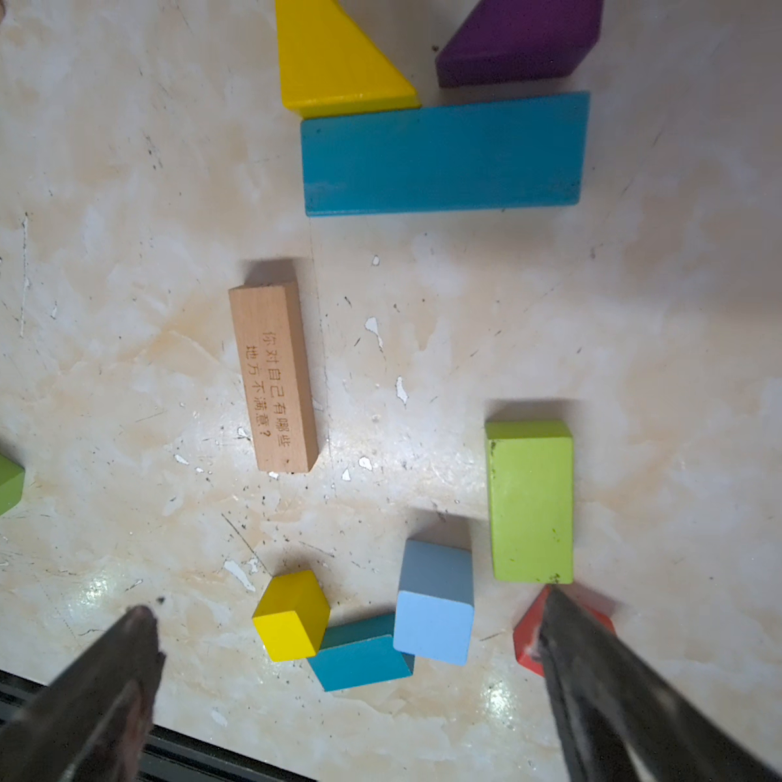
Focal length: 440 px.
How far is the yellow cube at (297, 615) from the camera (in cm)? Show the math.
True span ≈ 3.5 cm
Edge pixels: (259, 634), (327, 601)
Span in the image = √((327 - 259)² + (634 - 601)²) = 76 px
Depth = focal length × true span / span in the image = 440 × 3.5 / 76 = 20.3 cm
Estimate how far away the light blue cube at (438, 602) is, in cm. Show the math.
True span ≈ 3.0 cm
Edge pixels: (397, 597), (473, 607)
Span in the image = √((473 - 397)² + (607 - 597)²) = 77 px
Depth = focal length × true span / span in the image = 440 × 3.0 / 77 = 17.1 cm
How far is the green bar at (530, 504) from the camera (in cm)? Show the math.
True span ≈ 6.2 cm
Edge pixels: (529, 422), (532, 582)
Span in the image = √((532 - 529)² + (582 - 422)²) = 160 px
Depth = focal length × true span / span in the image = 440 × 6.2 / 160 = 17.1 cm
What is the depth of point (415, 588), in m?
0.177
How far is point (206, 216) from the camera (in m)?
0.183
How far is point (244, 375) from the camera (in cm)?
18.4
